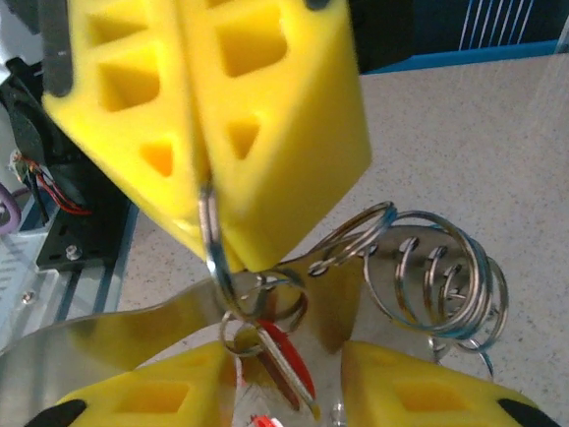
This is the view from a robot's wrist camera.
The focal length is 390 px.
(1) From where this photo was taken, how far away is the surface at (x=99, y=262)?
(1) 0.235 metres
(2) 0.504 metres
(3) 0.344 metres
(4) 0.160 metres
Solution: 3
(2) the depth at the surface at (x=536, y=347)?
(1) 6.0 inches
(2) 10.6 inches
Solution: 2
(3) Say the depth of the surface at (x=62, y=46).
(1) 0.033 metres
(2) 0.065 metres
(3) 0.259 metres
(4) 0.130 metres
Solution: 2
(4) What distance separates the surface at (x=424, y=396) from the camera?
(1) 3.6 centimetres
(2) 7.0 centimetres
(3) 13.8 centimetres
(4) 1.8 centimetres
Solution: 2
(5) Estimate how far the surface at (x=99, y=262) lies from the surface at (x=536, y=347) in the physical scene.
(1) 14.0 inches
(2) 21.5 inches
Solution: 1
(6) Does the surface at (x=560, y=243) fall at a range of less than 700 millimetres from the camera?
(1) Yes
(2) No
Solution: 1
